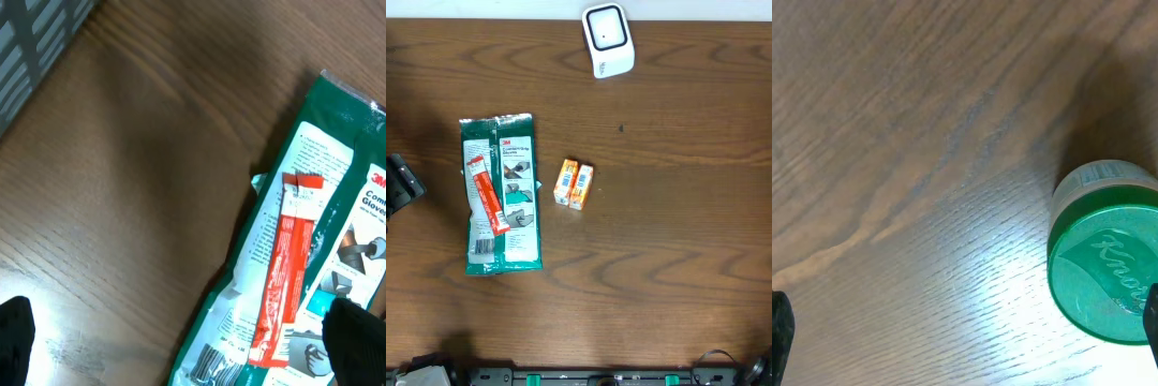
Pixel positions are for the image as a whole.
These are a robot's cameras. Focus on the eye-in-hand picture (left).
Pixel [3, 220] from the packet at [319, 230], distance?
(A) 0.24 meters
(B) 0.16 meters
(A)
Find the distance between the packet at [319, 230] and the camera.
(A) 0.28 meters
(B) 0.39 meters
(A)
What is the distance between the camera and pixel [3, 220]?
(A) 0.25 meters
(B) 0.96 meters
(C) 0.49 meters
(D) 0.13 meters
(A)
distance camera pixel [260, 211]
(A) 0.48 meters
(B) 0.27 meters
(B)
How far from the camera would you say pixel [302, 132] is?
(A) 0.28 meters
(B) 0.60 meters
(A)
Depth to pixel [360, 296], please.
(A) 0.42 meters
(B) 0.29 meters
(B)
how far is pixel [360, 296] from pixel [260, 211] in real life
(A) 0.05 meters
(B) 0.11 meters
(B)
